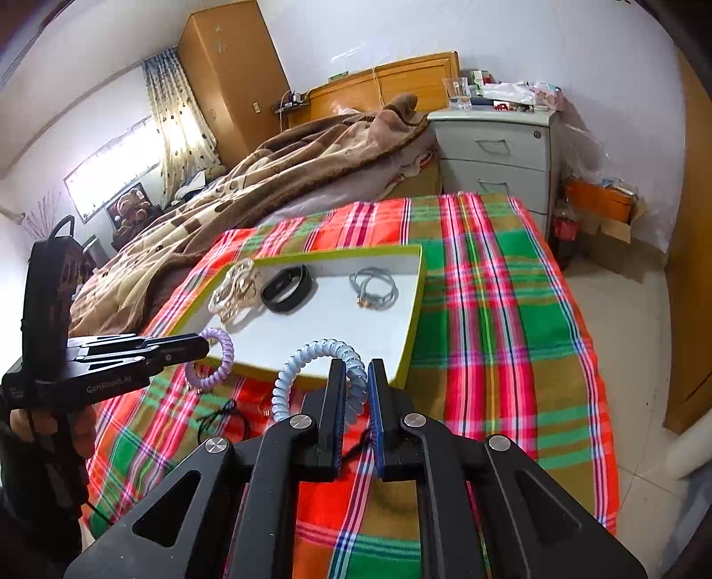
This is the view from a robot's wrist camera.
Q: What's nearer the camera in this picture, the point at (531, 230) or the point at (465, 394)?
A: The point at (465, 394)
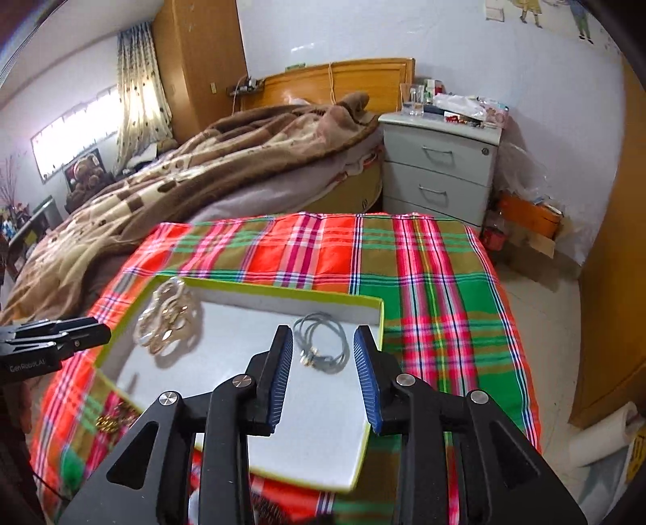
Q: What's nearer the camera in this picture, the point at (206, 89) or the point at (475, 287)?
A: The point at (475, 287)
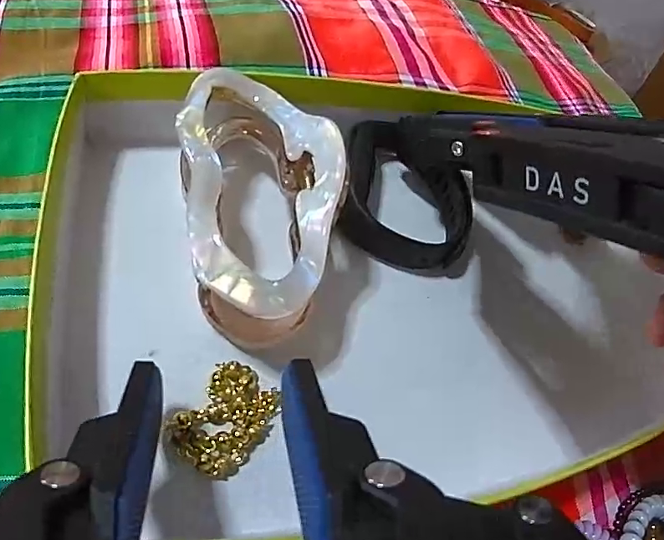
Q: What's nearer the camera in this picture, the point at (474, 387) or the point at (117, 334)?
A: The point at (117, 334)
